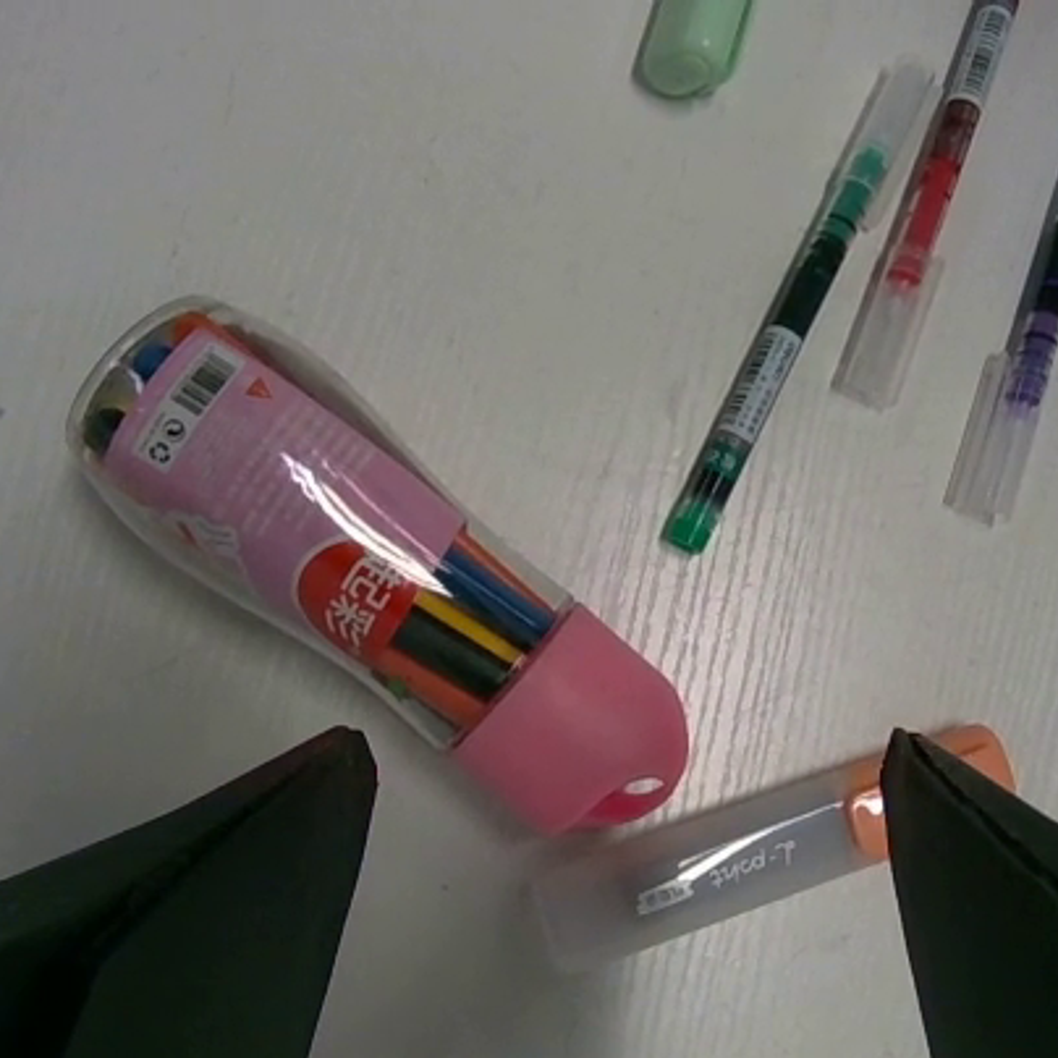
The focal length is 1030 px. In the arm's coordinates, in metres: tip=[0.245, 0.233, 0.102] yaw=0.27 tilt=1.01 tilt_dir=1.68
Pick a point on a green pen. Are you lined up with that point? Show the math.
Green pen: pixel (904, 90)
Going straight down, the gripper lands at: (573, 755)
Offset right in the image ≈ 0.086 m
Offset up in the image ≈ 0.169 m
Image right, in the arm's axes = (cos(yaw), sin(yaw)) = (cos(0.27), sin(0.27)) = (0.964, 0.267)
Image up, in the arm's axes = (-sin(yaw), cos(yaw)) = (-0.267, 0.964)
Move = offset right * image right + offset up * image up = 0.086 * (0.964, 0.267) + 0.169 * (-0.267, 0.964) = (0.038, 0.186) m
Goal = tip + move = (0.245, 0.233) + (0.038, 0.186) = (0.283, 0.419) m
Length of the move = sqrt(0.038^2 + 0.186^2) = 0.190 m
Lined up (within 0.02 m)? 0.190 >= 0.02, so no
